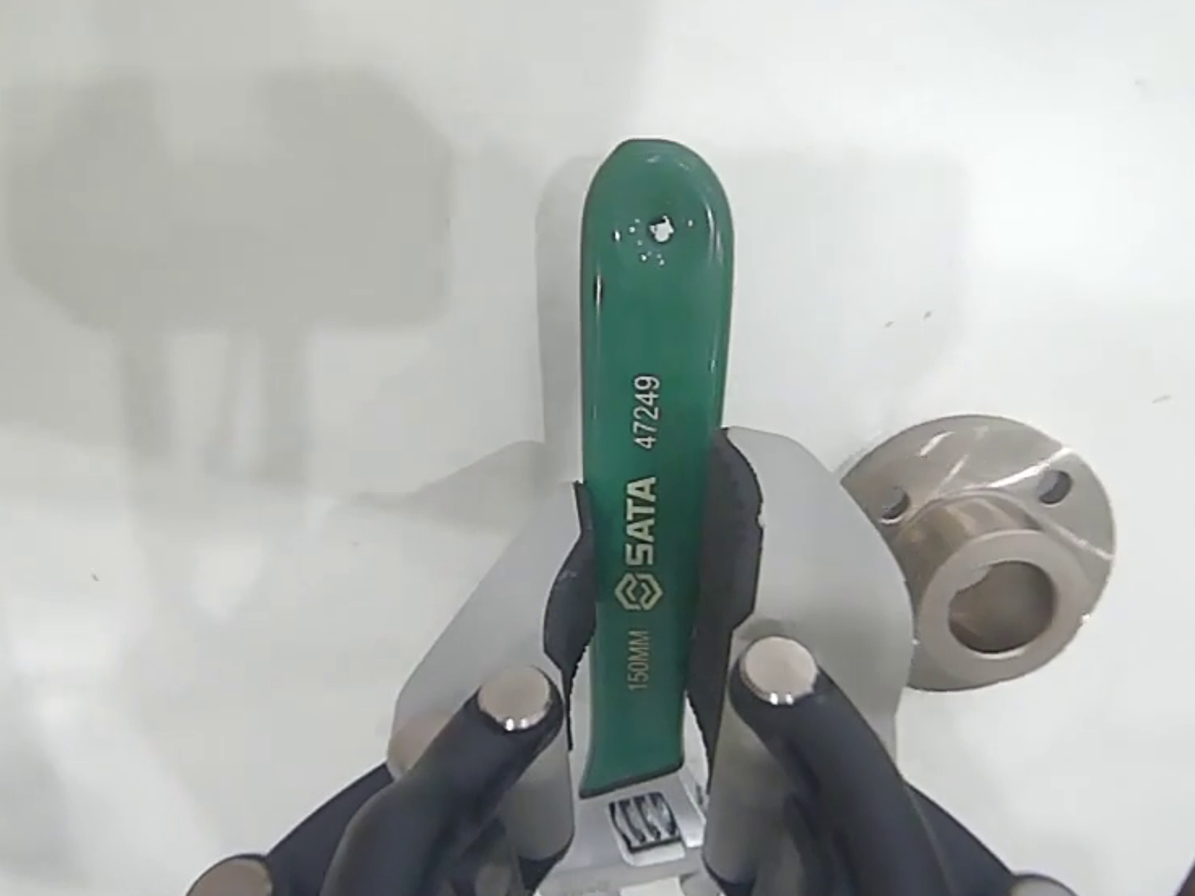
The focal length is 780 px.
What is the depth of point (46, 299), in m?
0.136
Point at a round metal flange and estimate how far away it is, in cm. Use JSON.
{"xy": [992, 520], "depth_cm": 13.3}
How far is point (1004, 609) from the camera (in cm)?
13.8
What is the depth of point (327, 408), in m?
0.144
